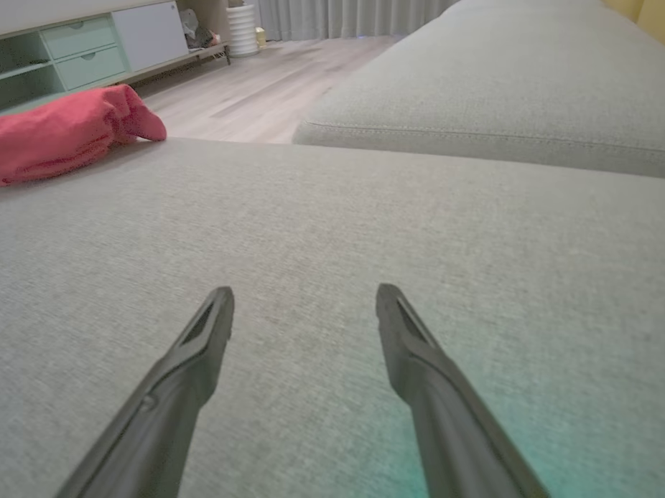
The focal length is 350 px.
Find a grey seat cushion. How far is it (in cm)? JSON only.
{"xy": [530, 80], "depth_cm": 43.3}
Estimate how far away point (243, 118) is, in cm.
168.1
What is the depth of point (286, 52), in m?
3.041
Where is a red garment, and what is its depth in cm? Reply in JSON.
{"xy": [31, 145], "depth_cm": 30.7}
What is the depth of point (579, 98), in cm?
38.7
